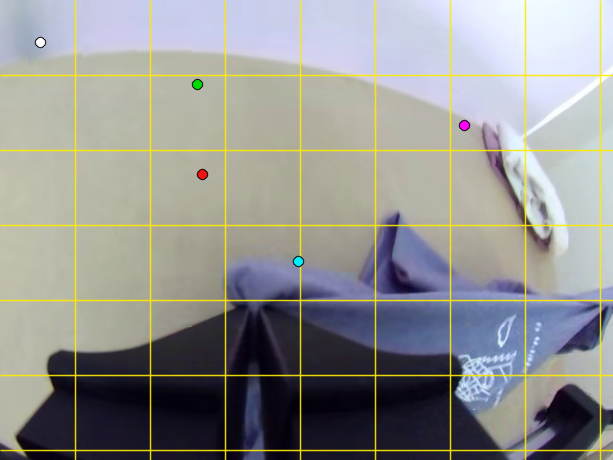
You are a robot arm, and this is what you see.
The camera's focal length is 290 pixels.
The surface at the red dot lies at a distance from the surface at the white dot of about 31.9 cm.
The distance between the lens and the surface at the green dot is 25.2 cm.
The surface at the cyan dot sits 23.5 cm from the camera.
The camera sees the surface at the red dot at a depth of 22.2 cm.
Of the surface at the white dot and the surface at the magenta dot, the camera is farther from the surface at the magenta dot.
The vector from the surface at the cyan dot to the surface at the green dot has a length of 19.7 cm.
